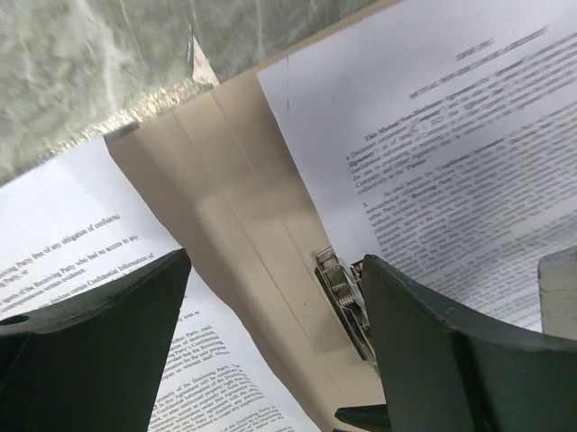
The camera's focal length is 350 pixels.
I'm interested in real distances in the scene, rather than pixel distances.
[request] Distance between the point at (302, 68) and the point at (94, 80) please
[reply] 9.4 centimetres
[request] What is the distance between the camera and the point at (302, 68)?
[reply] 16.6 centimetres
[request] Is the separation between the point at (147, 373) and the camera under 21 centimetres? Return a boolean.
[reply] True
